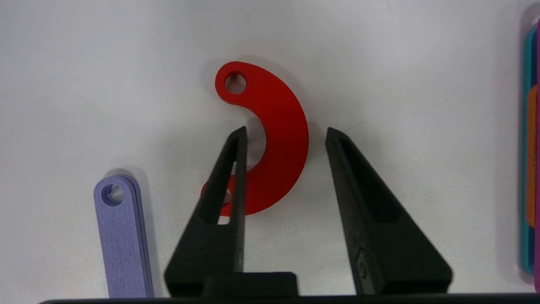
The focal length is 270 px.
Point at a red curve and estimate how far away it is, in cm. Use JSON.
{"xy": [274, 143], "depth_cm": 12.2}
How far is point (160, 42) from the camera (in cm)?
12.6
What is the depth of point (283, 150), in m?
0.122
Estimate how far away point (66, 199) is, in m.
0.132
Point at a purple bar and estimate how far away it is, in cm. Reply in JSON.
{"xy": [122, 241], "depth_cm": 12.5}
